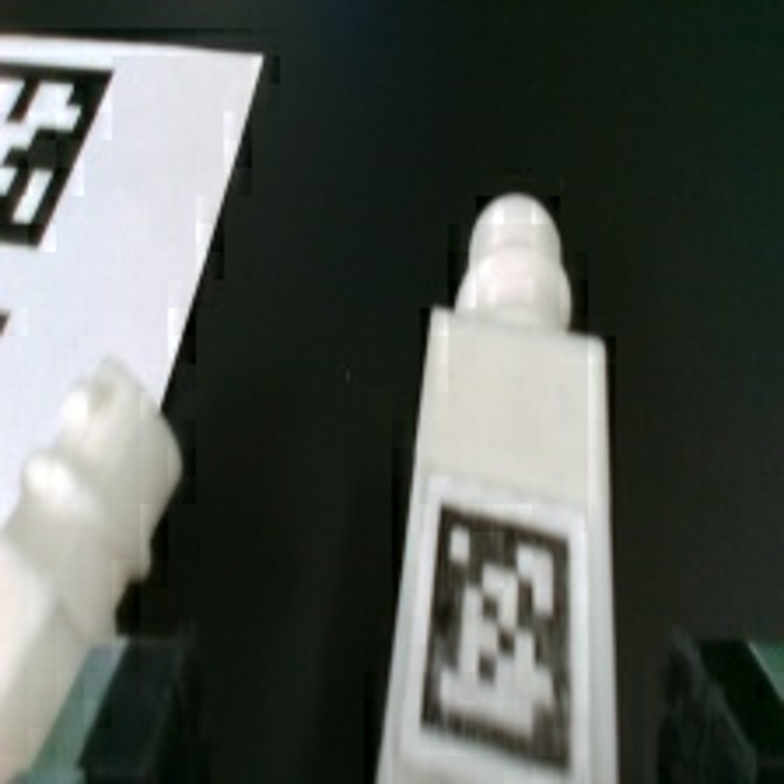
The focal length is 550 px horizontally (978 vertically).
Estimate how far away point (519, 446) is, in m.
0.088
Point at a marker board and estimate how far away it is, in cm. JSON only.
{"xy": [106, 194], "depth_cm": 16.3}
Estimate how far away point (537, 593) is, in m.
0.079
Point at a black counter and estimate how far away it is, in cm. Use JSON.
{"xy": [316, 421], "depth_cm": 13.0}
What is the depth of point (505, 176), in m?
0.159
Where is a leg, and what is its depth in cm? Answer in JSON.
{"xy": [509, 439], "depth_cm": 8.9}
